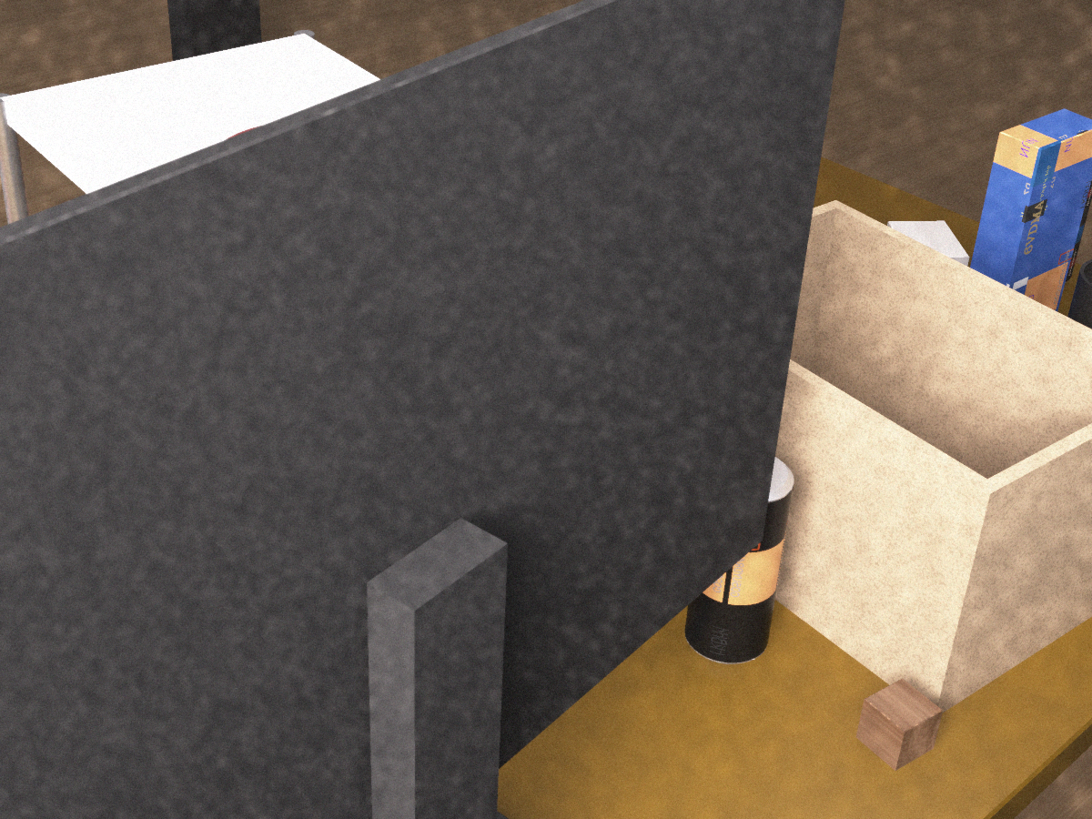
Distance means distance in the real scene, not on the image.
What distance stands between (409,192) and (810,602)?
560mm

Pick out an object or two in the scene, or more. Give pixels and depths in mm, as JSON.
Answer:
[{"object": "cube", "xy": [899, 723], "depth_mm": 910}]

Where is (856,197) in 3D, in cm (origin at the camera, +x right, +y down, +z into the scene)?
(30.6, -20.9, 156.1)

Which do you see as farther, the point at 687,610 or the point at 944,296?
the point at 944,296

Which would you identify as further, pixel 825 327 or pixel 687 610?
pixel 825 327

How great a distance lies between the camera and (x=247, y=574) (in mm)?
554

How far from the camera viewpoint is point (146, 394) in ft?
1.576

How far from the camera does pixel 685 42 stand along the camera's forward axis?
64.8 centimetres

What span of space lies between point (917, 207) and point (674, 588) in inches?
32.04

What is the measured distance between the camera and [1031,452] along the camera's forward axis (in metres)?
1.082

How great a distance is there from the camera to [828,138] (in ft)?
12.110

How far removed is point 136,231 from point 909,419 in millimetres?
811

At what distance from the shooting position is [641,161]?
0.656 meters

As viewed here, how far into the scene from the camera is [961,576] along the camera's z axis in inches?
35.61

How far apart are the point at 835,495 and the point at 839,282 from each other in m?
0.258

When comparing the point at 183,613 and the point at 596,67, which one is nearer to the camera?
the point at 183,613

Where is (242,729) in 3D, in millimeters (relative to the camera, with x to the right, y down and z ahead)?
(-112, 118, 586)

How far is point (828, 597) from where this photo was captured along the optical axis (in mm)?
1003
